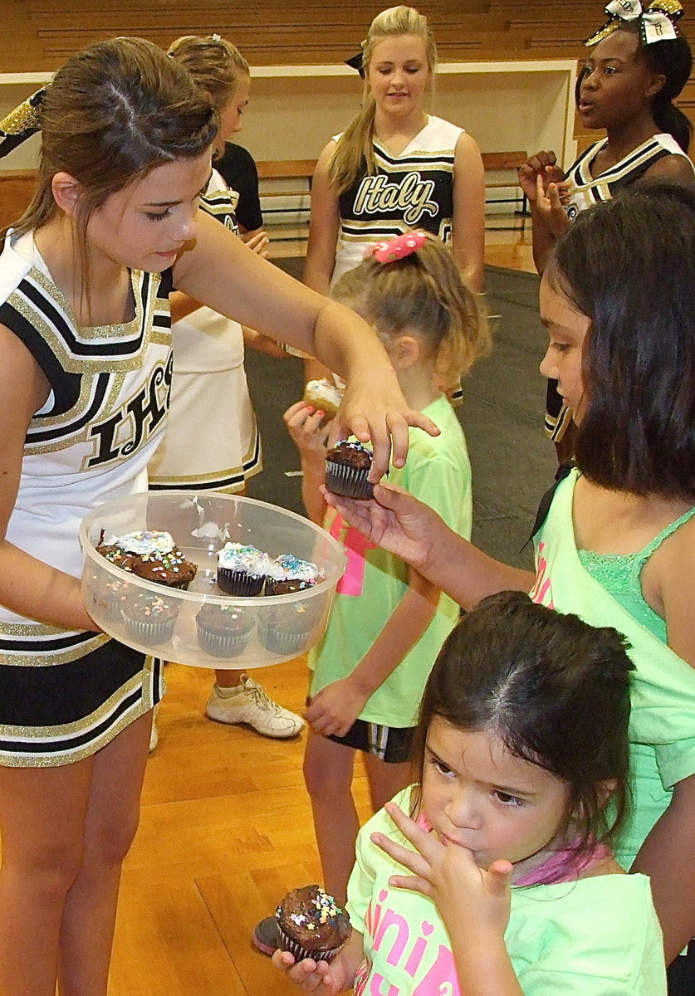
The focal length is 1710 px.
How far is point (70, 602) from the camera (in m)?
1.845
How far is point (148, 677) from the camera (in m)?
2.095
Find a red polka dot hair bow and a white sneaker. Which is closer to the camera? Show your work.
Red polka dot hair bow: pixel (396, 247), depth ≈ 237.6 cm
White sneaker: pixel (253, 710), depth ≈ 298.4 cm
Compare the depths: 237.6 < 298.4
Closer to the camera: red polka dot hair bow
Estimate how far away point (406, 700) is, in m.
2.274
